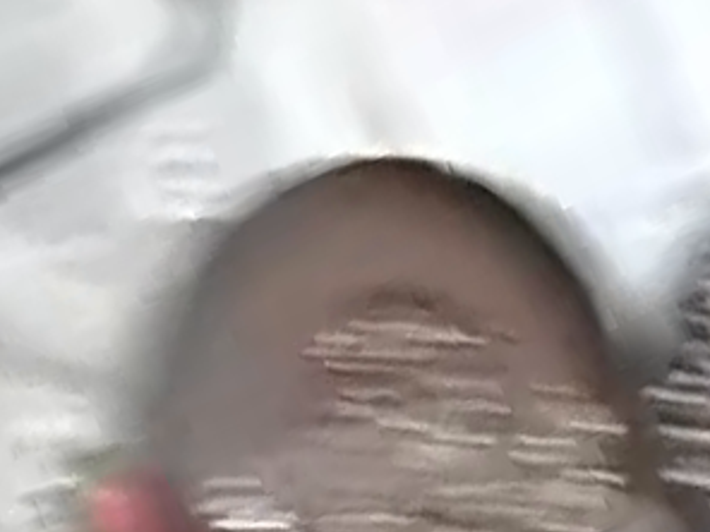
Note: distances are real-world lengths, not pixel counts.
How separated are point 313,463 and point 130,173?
0.089 metres

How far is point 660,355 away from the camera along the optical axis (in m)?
0.412

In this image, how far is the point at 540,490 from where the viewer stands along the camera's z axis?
400 millimetres

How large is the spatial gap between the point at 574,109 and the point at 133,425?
0.145 meters

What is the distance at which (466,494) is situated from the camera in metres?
0.400

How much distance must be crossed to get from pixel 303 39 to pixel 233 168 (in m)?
0.043

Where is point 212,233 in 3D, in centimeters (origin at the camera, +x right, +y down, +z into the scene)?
(-3.6, -0.8, 41.3)

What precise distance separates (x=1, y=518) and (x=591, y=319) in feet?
0.497

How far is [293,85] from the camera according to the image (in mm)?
434

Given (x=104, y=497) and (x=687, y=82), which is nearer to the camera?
(x=104, y=497)

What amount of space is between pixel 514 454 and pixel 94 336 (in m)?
0.106

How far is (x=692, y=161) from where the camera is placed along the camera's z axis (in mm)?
440

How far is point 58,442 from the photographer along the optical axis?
1.300 feet

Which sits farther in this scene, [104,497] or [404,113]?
[404,113]

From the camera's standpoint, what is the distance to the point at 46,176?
0.420 metres

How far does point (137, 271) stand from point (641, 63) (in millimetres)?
148

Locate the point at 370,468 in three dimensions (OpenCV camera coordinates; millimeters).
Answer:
(4, 49, 400)

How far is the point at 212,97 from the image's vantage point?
0.429 m

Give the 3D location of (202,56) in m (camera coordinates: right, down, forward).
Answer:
(-0.040, -0.056, 0.433)

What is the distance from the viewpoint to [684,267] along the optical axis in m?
0.422
